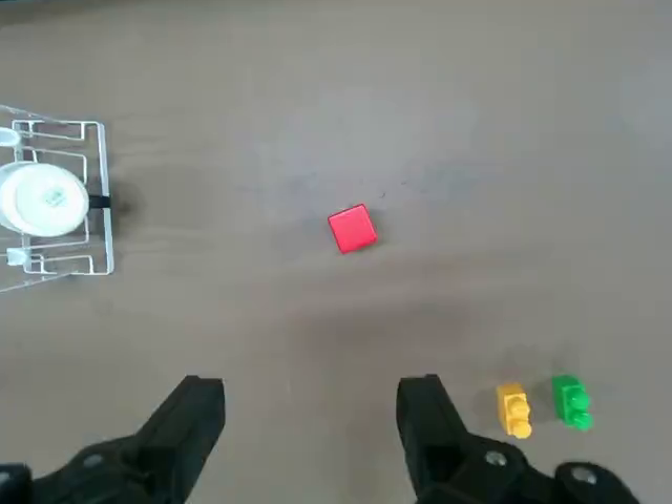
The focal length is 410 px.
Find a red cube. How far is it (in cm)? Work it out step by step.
Pixel: (353, 230)
Endpoints: (345, 210), (360, 248)
Span in pixels = √((360 − 345)² + (248 − 210)²) = 41 px
True span ≈ 5.3 cm
Depth = focal length × true span ÷ span in pixels = 410 × 5.3 ÷ 41 = 53.0 cm
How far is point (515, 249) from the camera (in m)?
0.603
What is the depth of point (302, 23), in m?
0.573
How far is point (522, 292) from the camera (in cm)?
61.0
